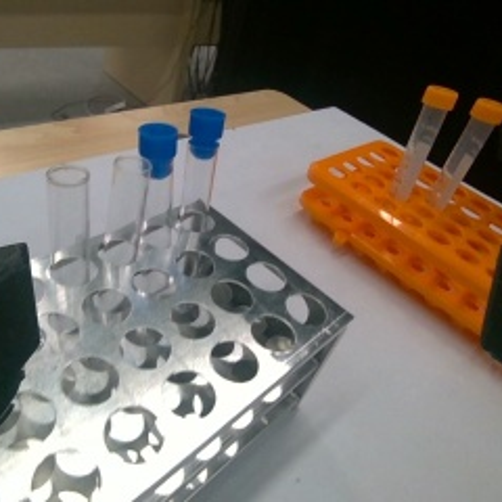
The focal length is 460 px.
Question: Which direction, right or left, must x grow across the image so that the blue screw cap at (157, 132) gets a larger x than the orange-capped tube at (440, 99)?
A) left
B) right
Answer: A)

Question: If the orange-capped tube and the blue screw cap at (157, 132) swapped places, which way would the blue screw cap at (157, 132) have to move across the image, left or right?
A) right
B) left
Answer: A)

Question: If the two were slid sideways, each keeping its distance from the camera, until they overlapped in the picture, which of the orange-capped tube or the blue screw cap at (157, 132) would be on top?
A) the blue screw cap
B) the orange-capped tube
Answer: A)

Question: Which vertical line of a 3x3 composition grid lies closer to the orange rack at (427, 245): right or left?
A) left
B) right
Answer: B)

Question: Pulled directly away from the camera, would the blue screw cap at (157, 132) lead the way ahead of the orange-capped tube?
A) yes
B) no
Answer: B)

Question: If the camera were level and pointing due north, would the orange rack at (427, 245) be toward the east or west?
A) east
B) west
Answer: A)

